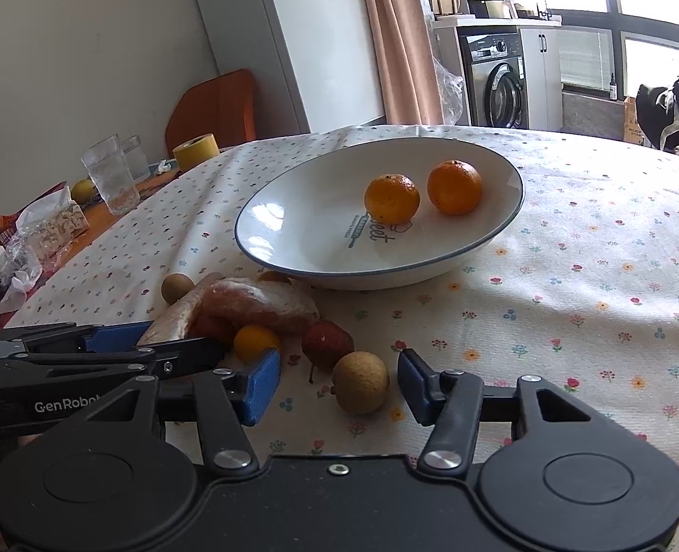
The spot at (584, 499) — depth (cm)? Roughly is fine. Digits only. 4
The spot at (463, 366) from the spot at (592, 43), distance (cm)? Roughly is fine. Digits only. 286
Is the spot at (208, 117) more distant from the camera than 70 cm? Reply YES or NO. YES.
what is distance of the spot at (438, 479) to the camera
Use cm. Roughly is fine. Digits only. 5
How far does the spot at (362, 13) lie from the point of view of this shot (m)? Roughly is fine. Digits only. 0.98
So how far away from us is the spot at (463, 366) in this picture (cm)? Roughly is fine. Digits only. 16
